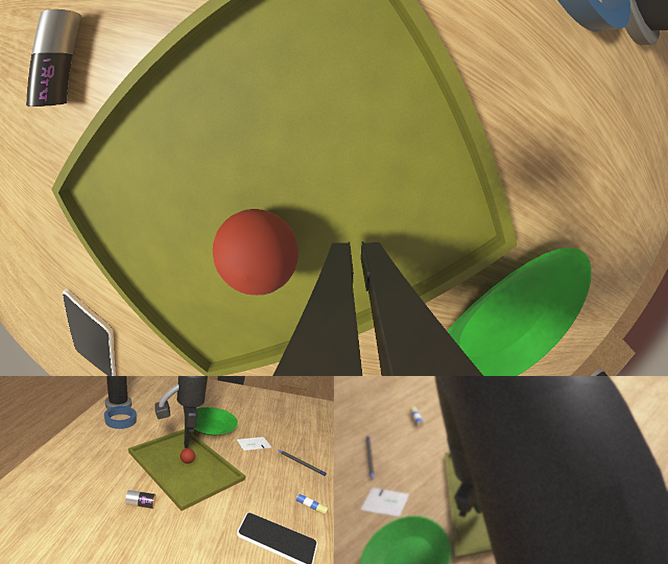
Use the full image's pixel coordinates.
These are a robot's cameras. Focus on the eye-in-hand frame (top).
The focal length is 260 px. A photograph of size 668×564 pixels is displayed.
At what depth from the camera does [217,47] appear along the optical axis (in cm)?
10.5

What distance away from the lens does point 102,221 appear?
0.429 ft

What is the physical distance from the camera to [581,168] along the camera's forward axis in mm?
131

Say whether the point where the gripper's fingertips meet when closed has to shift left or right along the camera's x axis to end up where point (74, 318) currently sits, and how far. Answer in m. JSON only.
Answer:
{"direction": "left", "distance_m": 0.290}

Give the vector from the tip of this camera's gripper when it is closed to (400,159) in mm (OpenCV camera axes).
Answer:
(22, -42, 6)

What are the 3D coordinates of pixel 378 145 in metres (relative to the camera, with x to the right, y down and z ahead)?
(0.021, -0.020, 0.122)

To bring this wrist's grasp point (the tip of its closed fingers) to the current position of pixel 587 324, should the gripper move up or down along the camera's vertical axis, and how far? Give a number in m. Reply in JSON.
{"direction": "down", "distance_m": 0.147}

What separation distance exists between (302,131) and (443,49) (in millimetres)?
75

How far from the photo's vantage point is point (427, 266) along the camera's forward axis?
0.469 ft

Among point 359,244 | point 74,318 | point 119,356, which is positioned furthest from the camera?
point 119,356

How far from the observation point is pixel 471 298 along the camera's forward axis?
15.7 centimetres

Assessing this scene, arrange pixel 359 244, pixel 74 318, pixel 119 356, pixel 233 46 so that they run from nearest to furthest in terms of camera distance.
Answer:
pixel 233 46
pixel 359 244
pixel 74 318
pixel 119 356

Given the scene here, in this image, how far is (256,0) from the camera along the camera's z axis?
99 mm

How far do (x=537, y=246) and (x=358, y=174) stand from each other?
0.472 ft

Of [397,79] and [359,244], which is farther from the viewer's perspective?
[359,244]

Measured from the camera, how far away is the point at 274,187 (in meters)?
0.127

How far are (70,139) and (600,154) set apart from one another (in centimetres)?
39.0

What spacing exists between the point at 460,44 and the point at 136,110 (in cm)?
17.6

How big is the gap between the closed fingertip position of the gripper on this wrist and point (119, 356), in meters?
0.308

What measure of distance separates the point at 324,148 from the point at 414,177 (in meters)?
0.047

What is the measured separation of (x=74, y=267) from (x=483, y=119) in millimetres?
333

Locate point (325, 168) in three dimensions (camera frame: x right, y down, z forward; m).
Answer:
(-0.004, -0.009, 0.125)

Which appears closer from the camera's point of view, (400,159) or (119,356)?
(400,159)

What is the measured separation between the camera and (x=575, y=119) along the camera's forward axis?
0.395ft

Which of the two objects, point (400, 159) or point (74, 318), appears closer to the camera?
point (400, 159)

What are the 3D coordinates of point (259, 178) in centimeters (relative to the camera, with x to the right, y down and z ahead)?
(-3.6, -0.5, 12.5)

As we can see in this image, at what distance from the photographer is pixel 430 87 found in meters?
0.114
